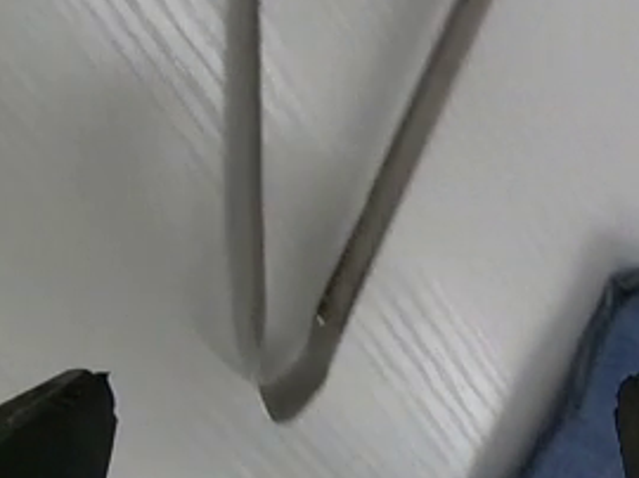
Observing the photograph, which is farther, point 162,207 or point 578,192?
point 578,192

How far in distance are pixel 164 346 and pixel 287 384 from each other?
32mm

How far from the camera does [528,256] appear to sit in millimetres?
243

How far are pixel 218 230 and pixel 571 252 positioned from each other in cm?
9.4

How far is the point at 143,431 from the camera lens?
0.229m

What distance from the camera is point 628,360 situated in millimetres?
240

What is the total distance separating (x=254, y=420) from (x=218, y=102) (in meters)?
0.079

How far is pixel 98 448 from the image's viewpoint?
149 mm

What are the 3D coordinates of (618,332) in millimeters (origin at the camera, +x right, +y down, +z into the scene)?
(79, 25, 239)

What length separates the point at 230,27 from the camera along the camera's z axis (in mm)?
220

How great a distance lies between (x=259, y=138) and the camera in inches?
8.85

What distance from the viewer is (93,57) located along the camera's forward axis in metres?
0.216

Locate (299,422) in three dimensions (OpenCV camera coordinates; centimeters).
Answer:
(-0.5, 4.7, 23.6)

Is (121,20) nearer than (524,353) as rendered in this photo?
Yes

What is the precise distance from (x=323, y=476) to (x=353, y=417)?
0.69 inches

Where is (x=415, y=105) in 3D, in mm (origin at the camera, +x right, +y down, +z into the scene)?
(24, -33, 231)

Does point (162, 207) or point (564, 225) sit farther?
point (564, 225)

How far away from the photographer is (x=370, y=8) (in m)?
0.226

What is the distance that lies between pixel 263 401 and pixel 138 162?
0.066 meters

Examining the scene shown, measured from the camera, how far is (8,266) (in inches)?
8.58

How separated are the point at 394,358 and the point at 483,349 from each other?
0.025m
